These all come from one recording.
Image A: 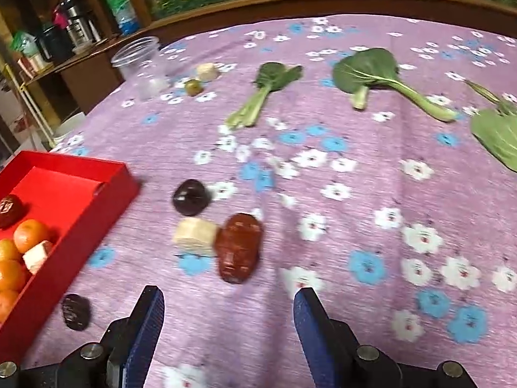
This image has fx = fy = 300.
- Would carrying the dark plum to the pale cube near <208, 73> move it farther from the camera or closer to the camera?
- Farther
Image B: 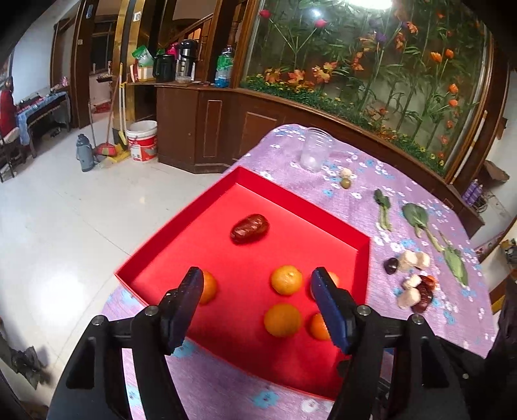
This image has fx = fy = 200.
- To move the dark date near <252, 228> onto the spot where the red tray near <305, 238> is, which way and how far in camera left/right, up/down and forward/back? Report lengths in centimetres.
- 7.5 cm to the right, 1.8 cm down and 4.7 cm forward
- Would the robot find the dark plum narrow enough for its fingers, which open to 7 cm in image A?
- Yes
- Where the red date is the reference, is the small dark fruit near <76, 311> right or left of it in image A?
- Left
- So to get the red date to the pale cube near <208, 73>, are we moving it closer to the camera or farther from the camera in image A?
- Farther
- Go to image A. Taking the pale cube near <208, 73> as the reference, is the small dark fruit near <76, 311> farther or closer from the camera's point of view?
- Closer
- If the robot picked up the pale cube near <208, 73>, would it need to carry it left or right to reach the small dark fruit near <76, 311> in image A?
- Left
